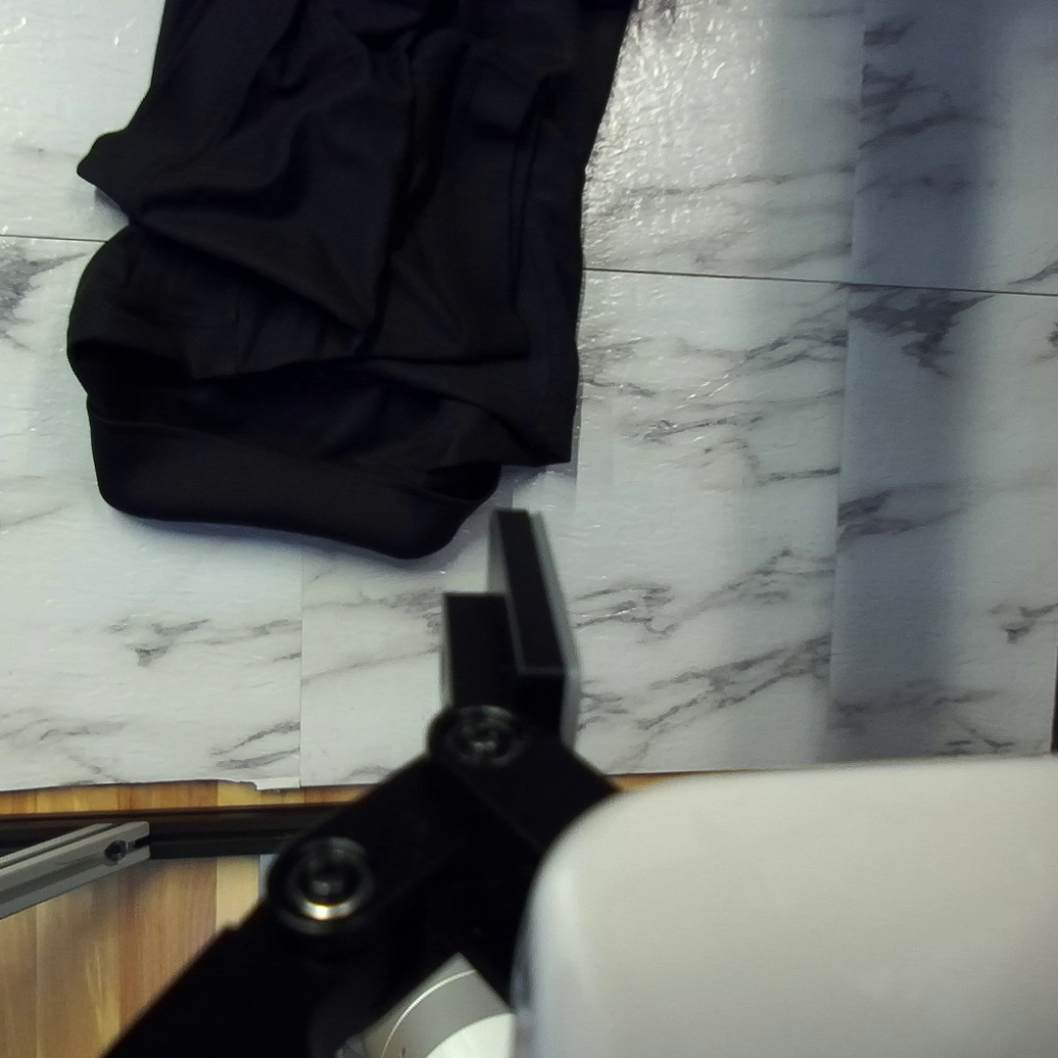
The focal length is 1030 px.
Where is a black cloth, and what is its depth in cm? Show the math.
Pixel: (327, 310)
Edge pixels: (128, 227), (579, 287)
Size in the image = √((579 − 128)² + (287 − 227)²) = 455 px
True size ≈ 22.8 cm
Distance = focal length × true size ÷ size in the image = 1030 × 22.8 ÷ 455 = 51.6 cm
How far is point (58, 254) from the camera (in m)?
0.499
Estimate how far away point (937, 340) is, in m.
0.599
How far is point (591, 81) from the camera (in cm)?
53.4
